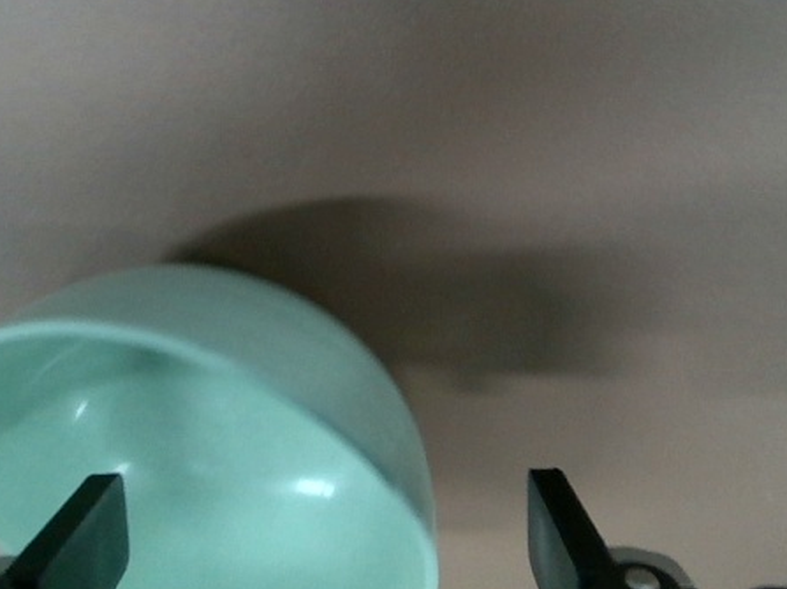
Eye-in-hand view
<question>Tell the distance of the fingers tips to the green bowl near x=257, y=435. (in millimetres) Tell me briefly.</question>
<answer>Roughly 49 mm.</answer>
